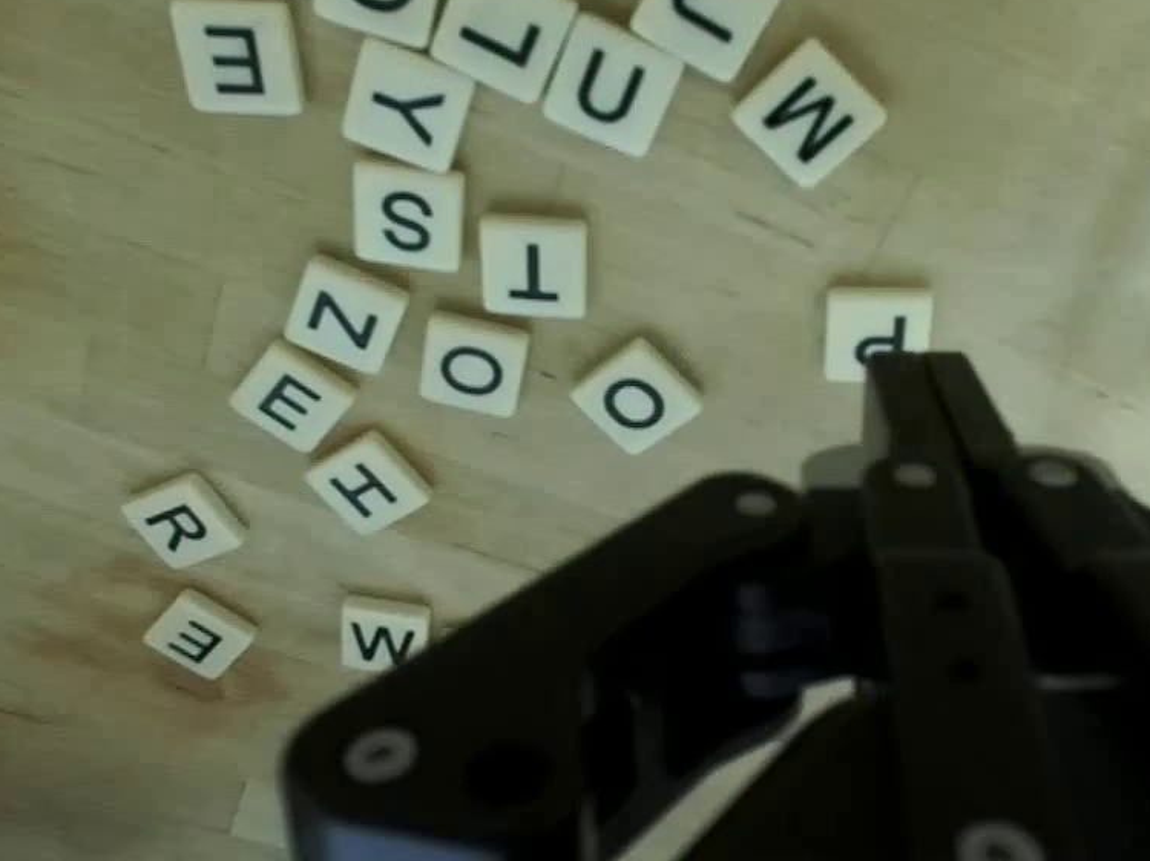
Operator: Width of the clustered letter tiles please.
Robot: 1.9 cm.
